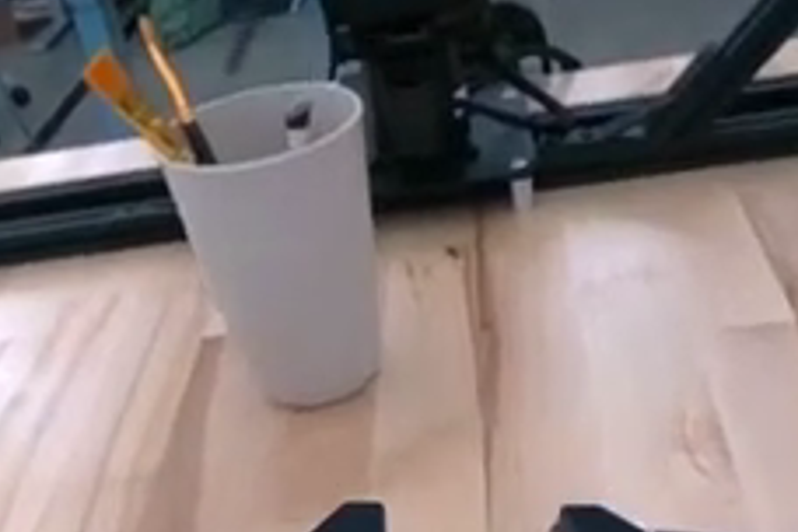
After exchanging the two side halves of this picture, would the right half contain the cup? yes
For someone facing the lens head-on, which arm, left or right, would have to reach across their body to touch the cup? left
